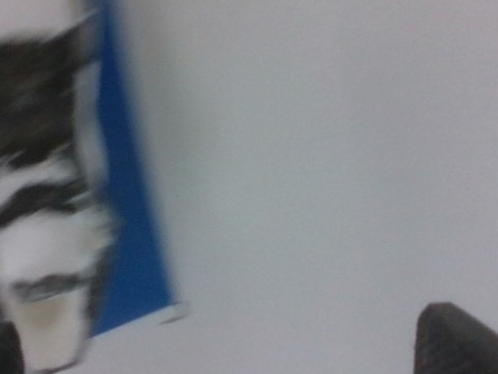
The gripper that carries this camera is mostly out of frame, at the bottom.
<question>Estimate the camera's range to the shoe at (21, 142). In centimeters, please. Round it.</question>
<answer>Maybe 22 centimeters.</answer>
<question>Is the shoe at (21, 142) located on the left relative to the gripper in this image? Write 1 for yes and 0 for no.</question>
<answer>1</answer>
